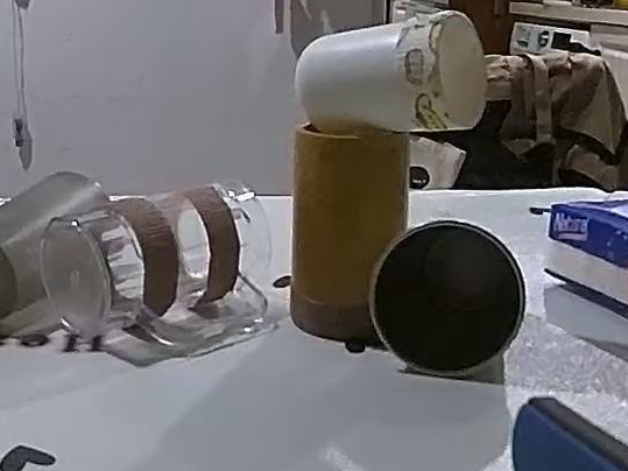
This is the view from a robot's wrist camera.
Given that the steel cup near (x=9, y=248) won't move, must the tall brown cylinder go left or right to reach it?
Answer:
left
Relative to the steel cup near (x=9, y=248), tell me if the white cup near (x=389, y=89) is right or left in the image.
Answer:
right
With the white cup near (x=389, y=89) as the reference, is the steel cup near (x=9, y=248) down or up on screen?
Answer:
down
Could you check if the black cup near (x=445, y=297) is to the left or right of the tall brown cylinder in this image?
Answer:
right
